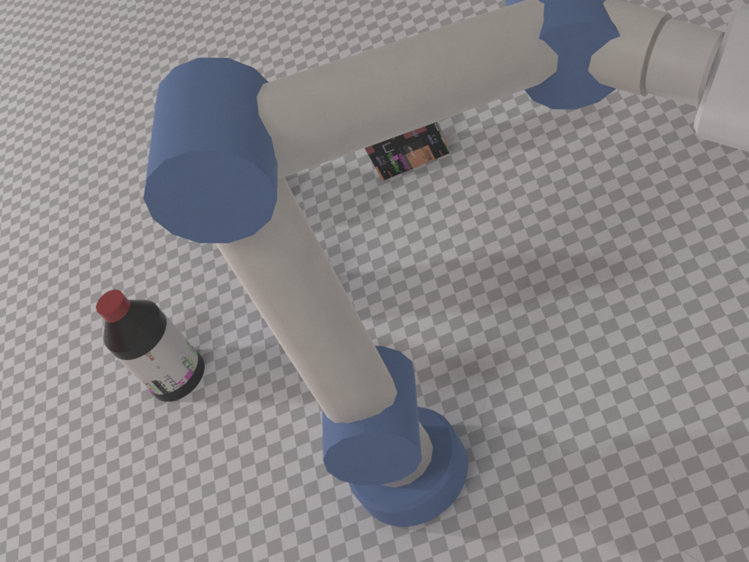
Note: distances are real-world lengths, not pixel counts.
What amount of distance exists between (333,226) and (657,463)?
0.467m

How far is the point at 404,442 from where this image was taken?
0.877 m

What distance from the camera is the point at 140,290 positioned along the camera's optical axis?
1.287 meters

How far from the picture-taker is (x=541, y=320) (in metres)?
1.045

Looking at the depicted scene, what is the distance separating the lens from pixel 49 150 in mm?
1536

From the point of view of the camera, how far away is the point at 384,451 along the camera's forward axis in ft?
2.908

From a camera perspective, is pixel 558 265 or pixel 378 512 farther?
pixel 558 265

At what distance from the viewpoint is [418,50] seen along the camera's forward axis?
74.0 centimetres

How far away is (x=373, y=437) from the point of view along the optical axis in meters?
0.870

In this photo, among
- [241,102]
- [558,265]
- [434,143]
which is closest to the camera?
[241,102]

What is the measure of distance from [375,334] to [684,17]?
1.597 feet

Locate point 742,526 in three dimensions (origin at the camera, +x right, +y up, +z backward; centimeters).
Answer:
(27.9, -18.6, -85.5)

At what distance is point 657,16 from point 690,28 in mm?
24

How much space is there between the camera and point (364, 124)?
28.20 inches

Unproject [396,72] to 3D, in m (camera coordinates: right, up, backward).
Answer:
(0.014, 0.134, -0.725)

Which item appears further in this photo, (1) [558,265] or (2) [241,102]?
(1) [558,265]

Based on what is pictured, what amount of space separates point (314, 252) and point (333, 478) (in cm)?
33.3

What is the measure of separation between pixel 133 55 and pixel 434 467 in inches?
35.41

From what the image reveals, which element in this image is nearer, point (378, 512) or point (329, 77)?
point (329, 77)

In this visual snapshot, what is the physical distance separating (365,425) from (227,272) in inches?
16.86

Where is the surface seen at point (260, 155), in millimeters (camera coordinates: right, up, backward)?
(-67, 73, -660)

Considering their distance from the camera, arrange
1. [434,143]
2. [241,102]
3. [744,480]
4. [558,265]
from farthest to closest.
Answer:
1. [434,143]
2. [558,265]
3. [744,480]
4. [241,102]

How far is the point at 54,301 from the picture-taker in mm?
1333
